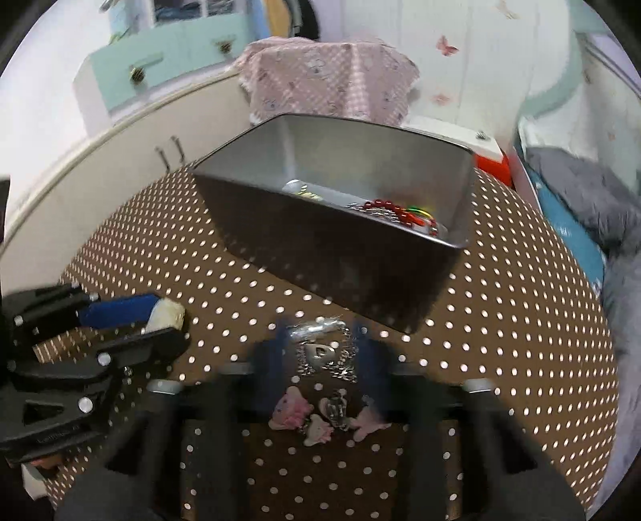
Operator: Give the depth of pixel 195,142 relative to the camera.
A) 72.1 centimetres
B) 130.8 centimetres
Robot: A
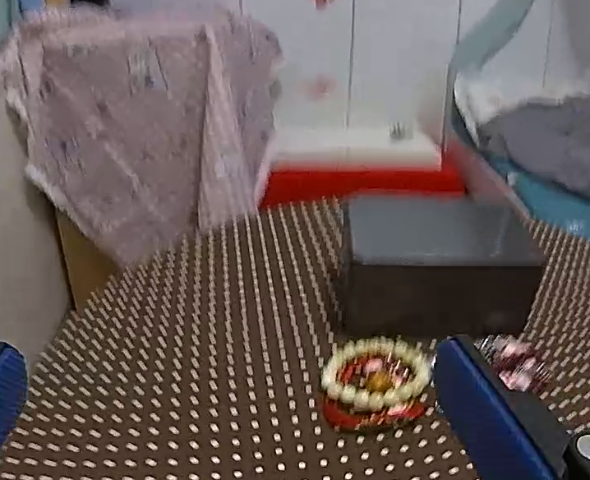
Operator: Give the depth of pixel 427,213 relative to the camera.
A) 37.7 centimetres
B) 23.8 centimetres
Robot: A
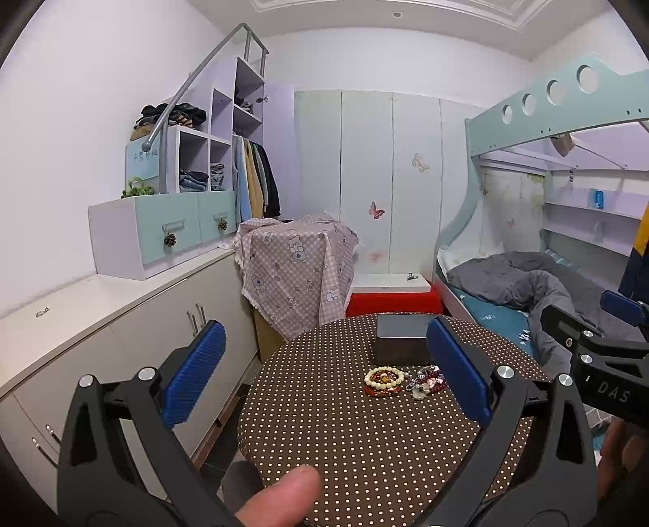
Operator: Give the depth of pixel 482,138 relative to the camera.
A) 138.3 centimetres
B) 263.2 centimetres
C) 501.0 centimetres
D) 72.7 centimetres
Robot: A
